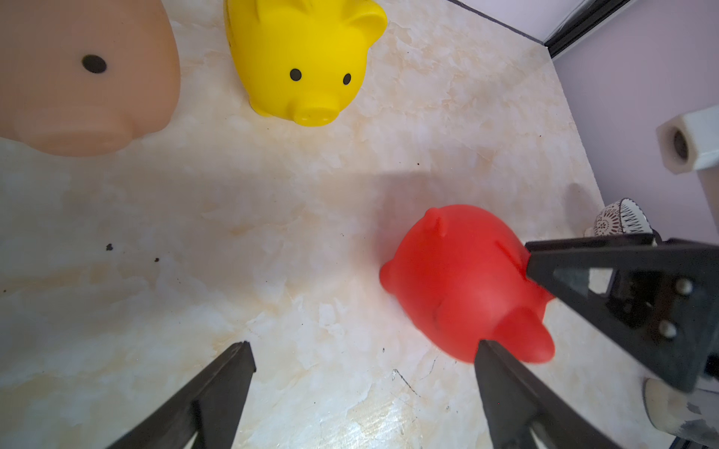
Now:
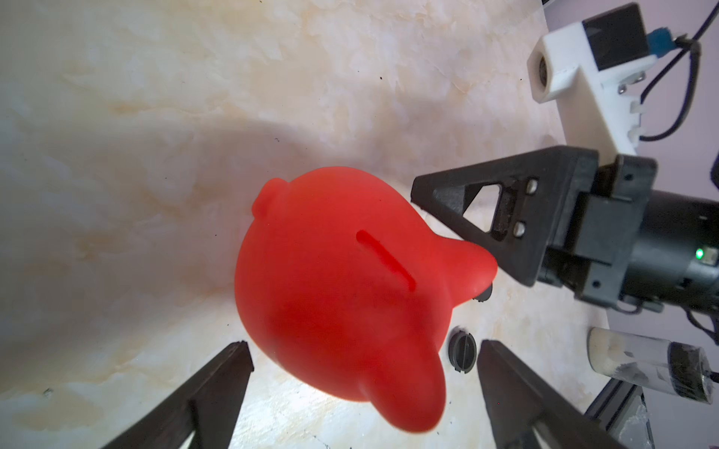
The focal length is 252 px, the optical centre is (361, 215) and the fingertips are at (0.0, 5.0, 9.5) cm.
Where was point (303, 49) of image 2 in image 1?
[357, 154]
